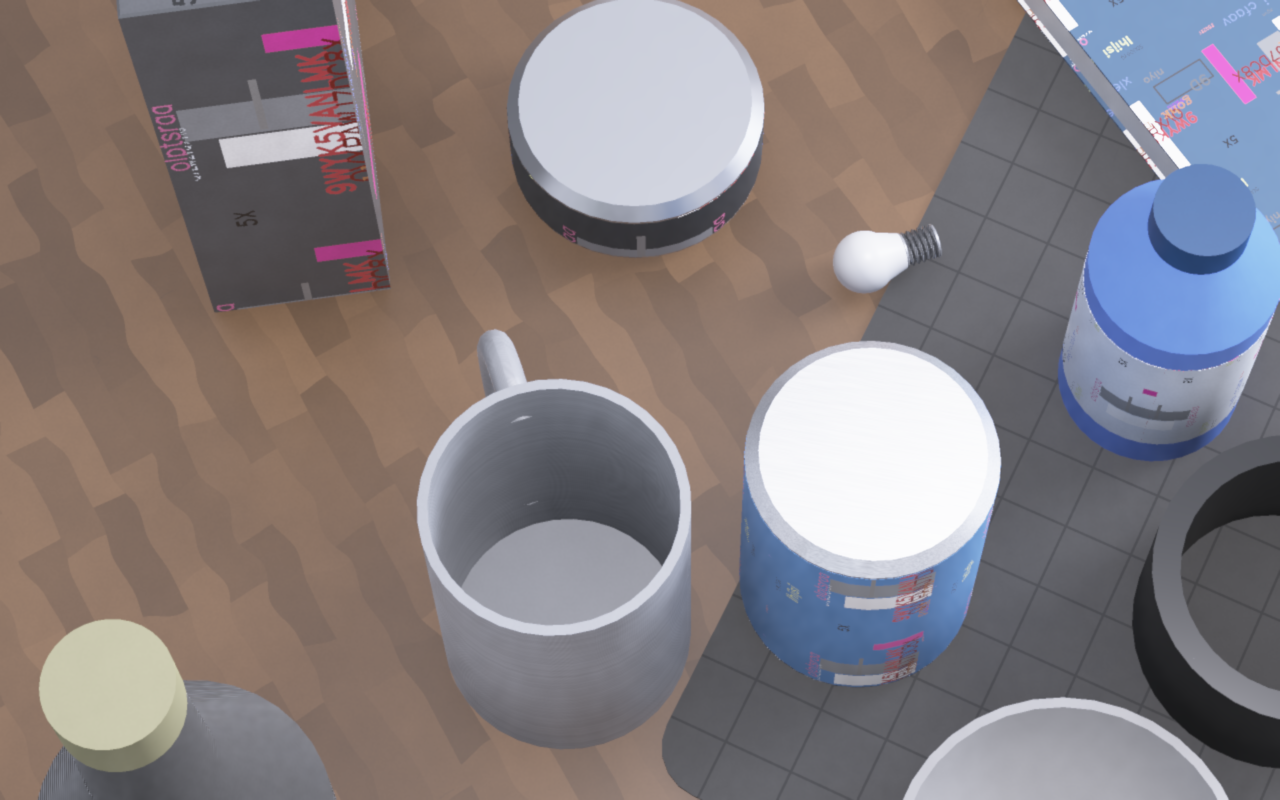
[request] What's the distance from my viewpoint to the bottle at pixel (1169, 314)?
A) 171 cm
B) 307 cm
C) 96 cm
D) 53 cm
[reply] C) 96 cm
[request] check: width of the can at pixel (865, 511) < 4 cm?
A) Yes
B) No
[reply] B) No
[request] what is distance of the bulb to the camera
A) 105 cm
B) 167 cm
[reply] A) 105 cm
